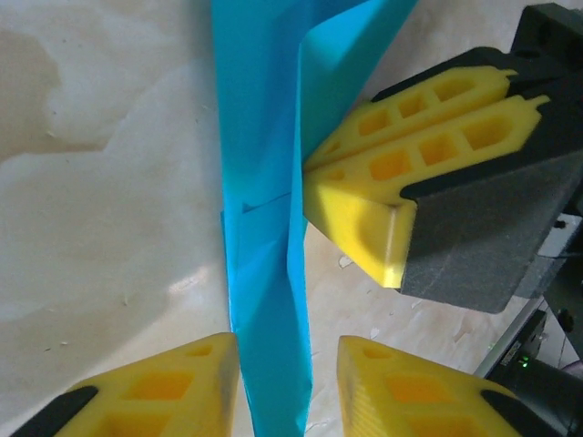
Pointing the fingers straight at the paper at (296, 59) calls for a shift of 0.2 cm right and 6.9 cm up.
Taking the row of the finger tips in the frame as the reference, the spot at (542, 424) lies below it.
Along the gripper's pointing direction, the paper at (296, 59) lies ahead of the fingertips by 4.4 cm.
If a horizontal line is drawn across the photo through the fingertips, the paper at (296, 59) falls above it.
